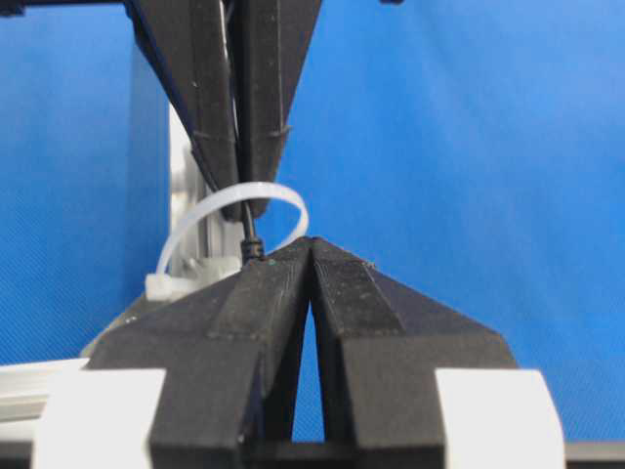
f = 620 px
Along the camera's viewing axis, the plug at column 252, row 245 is 186 millimetres out.
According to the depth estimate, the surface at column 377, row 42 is 323 millimetres from the camera.
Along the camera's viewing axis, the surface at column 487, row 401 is 65 millimetres out.
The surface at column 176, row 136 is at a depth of 247 millimetres.
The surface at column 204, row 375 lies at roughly 69 millimetres from the camera.
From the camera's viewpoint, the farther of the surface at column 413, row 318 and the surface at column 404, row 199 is the surface at column 404, row 199.
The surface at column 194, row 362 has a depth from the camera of 71 millimetres.
